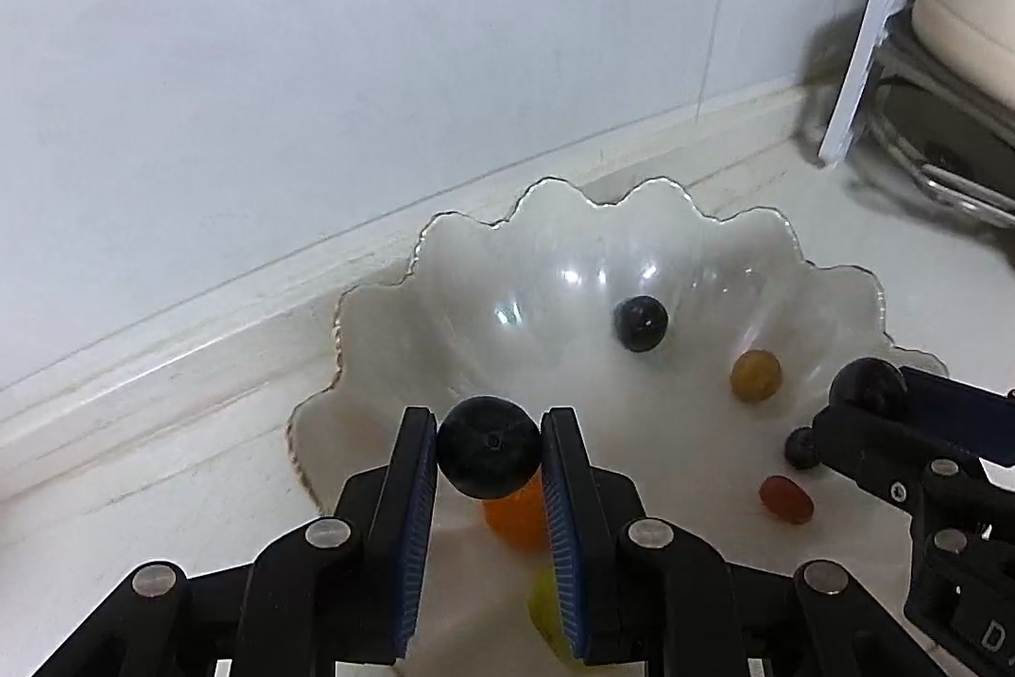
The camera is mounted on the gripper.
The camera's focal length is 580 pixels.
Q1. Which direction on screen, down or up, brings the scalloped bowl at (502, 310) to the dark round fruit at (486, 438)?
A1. Down.

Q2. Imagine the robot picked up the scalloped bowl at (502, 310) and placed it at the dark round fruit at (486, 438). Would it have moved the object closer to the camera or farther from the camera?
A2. Closer.

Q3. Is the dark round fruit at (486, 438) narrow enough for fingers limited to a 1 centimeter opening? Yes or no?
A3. No.

